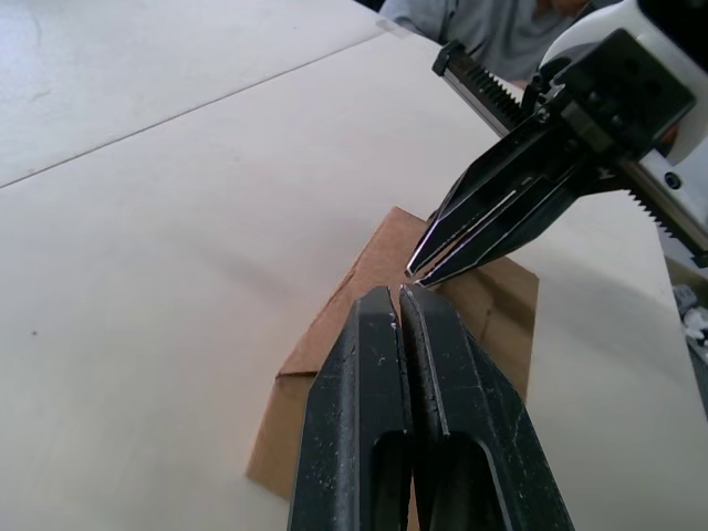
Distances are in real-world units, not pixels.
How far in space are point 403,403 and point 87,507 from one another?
0.13 m

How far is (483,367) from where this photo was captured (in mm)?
66

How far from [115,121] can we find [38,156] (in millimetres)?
55

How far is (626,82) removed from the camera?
0.13m

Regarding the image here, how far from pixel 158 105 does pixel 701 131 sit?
0.30m

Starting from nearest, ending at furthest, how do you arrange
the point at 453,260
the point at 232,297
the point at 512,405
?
the point at 512,405 < the point at 453,260 < the point at 232,297

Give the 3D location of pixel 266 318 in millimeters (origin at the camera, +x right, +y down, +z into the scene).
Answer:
(-40, 25, 200)

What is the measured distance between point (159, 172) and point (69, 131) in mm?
59

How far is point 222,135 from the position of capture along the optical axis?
0.29 m

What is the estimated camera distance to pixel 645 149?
0.13 m

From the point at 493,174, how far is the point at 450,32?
91.2cm

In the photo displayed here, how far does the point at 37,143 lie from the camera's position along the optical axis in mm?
235

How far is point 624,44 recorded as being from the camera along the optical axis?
0.13 metres

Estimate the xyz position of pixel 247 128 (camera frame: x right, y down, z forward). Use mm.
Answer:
(-76, -96, 308)

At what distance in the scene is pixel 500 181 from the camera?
13.9 centimetres

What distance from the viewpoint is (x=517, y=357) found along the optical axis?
0.442ft

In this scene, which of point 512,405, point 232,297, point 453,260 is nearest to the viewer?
point 512,405

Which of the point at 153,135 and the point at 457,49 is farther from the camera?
the point at 153,135

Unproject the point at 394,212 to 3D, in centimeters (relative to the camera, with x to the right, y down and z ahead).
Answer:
(1.4, -1.8, 15.5)

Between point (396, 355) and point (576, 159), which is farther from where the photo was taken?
point (576, 159)

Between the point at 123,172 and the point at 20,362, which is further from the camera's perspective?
the point at 123,172

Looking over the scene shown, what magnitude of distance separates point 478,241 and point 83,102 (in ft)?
0.88

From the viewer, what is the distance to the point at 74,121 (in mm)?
257
